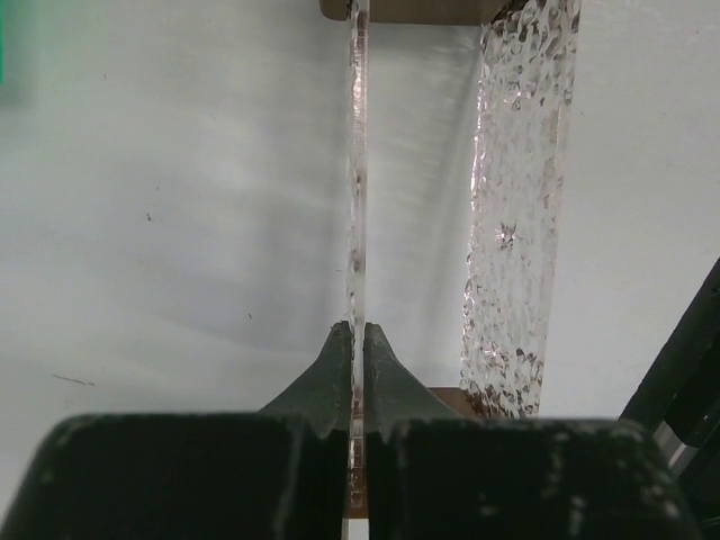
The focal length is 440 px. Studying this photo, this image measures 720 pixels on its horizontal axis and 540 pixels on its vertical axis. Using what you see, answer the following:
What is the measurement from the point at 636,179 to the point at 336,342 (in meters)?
0.16

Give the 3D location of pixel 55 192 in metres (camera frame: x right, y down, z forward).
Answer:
(-0.152, -0.040, 0.215)

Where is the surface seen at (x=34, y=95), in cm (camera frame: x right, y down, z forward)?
(-15.0, -8.1, 19.9)

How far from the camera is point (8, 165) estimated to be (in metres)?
0.21

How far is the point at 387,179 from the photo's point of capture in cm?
20.1

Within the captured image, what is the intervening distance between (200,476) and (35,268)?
259 millimetres

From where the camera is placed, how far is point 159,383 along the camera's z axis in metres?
0.25

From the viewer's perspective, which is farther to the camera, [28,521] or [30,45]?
[30,45]

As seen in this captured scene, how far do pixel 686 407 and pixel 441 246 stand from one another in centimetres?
16.5

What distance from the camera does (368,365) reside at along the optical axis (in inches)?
4.15

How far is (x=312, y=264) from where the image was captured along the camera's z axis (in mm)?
220

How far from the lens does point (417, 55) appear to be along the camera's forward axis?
18.2 centimetres

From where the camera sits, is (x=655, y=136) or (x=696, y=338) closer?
(x=655, y=136)

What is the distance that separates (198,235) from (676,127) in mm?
223

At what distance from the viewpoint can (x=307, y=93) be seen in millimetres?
191

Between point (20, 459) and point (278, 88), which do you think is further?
point (20, 459)

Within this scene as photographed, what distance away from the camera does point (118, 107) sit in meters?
0.20

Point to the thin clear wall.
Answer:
(358, 203)
